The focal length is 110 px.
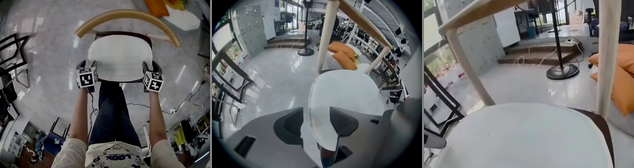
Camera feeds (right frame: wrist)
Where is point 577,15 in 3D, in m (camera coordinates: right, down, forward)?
(2.086, -3.681, 5.203)

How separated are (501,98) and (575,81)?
2.959 feet

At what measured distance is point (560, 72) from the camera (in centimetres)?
138.1

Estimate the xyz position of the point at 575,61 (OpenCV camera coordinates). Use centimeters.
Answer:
(68.8, -37.6, 163.8)

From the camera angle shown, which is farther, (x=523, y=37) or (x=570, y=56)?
(x=523, y=37)

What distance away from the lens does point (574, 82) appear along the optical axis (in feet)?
3.75

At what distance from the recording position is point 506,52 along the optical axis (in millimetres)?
3208

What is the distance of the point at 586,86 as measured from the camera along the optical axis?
1.00 metres

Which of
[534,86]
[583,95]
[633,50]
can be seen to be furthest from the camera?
[534,86]

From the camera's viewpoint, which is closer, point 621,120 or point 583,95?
point 621,120

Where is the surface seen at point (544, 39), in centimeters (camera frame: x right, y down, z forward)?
(28.8, -102.1, 258.7)

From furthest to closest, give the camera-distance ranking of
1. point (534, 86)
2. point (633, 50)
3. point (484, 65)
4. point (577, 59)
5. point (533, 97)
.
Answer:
point (484, 65)
point (577, 59)
point (534, 86)
point (533, 97)
point (633, 50)

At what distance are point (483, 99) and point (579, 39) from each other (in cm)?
204.4

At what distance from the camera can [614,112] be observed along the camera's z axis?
0.47m

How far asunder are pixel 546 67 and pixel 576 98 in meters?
0.90

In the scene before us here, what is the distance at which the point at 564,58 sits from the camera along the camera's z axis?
1.68 meters

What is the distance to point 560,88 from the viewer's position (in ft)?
3.72

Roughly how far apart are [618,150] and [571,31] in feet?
9.82

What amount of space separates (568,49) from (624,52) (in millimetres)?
1224

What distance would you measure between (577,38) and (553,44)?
45.8 centimetres

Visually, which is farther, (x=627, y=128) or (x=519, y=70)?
(x=519, y=70)

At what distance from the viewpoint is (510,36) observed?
3.13 m

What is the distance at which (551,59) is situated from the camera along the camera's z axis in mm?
1723
